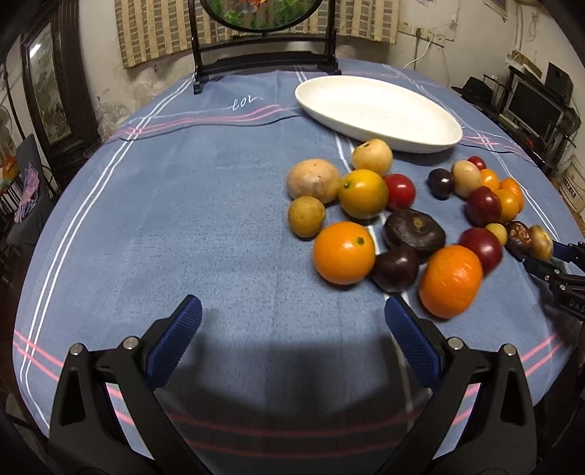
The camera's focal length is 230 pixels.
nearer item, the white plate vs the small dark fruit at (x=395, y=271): small dark fruit
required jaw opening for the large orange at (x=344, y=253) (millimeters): 35
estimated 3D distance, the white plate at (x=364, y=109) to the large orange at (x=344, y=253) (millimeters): 290
